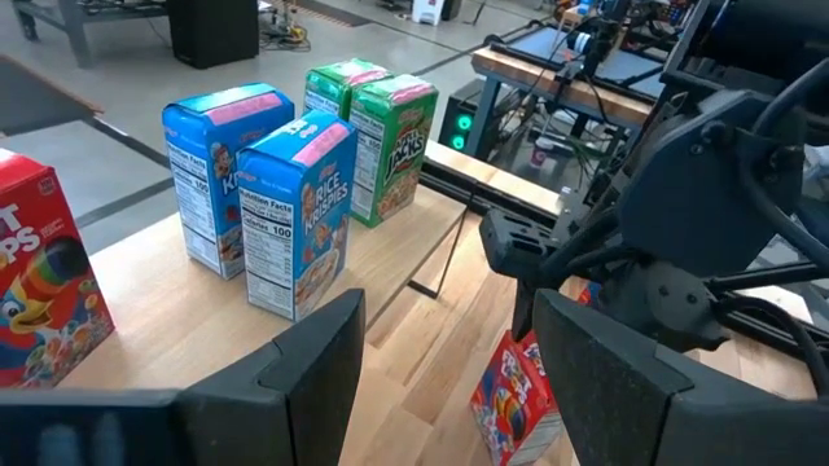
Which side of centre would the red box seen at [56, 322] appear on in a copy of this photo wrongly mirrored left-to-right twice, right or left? Left.
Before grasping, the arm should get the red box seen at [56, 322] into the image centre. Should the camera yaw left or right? Left.
